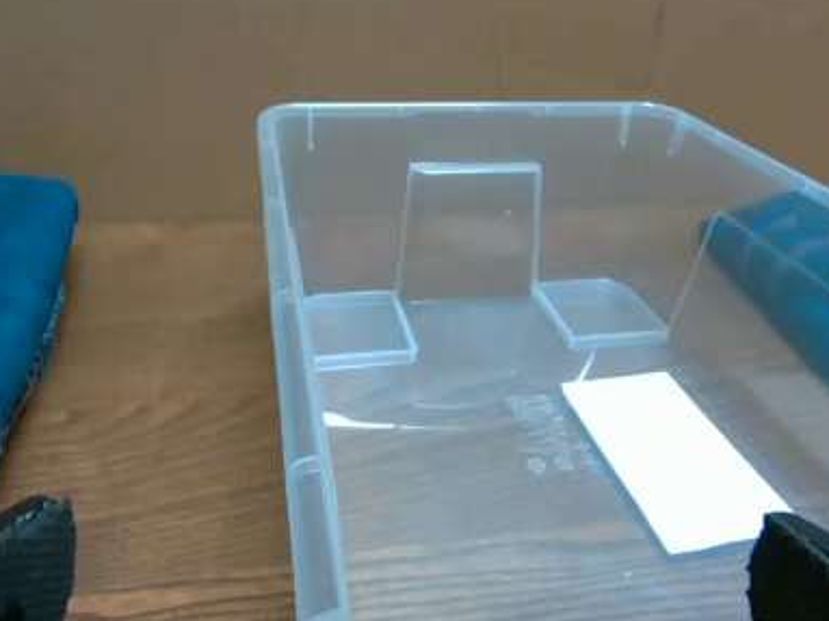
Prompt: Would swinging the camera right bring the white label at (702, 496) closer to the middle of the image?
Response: yes

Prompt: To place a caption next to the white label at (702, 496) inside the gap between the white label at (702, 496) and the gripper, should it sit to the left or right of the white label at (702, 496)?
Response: left

